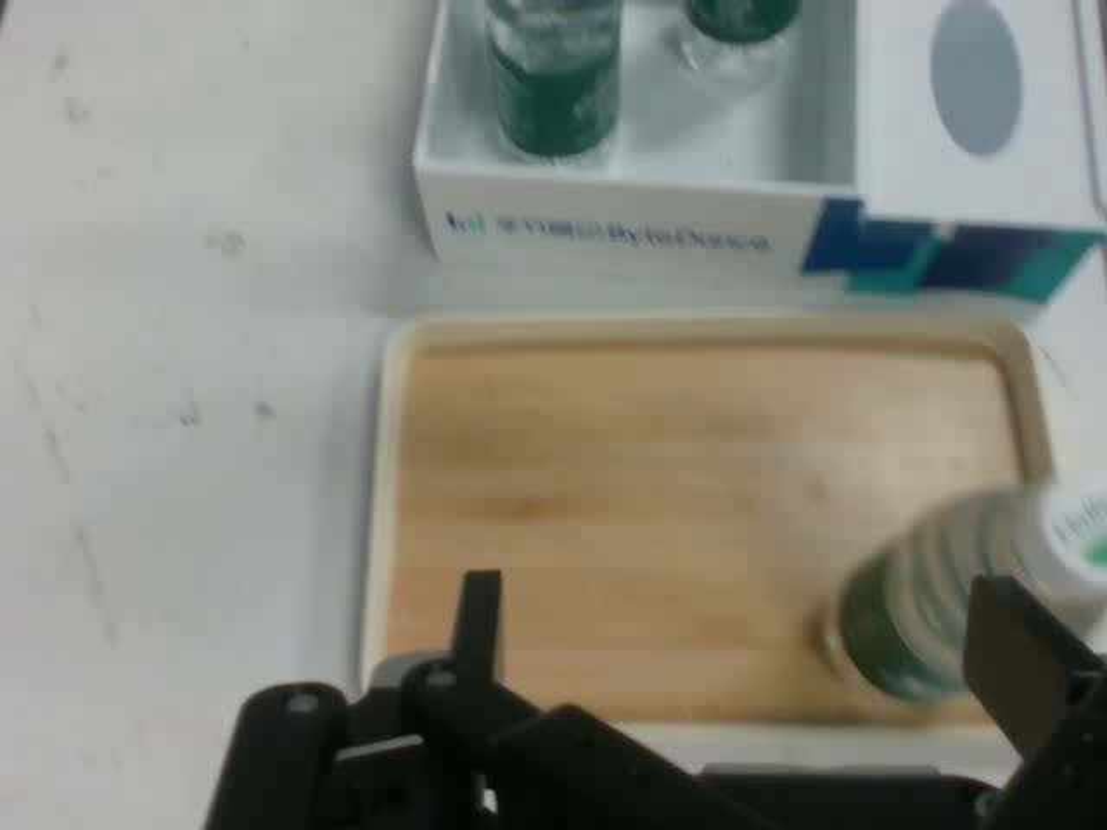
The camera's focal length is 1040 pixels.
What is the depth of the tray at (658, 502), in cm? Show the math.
True span ≈ 18.8 cm
Edges: (702, 720), (710, 320)
Apparent span = √((710 - 702)² + (720 - 320)²) = 400 px
Depth = focal length · true span / apparent span = 1040 · 18.8 / 400 = 48.9 cm
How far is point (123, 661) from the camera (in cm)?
46.8
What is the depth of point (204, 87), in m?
0.577
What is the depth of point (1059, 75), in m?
0.478
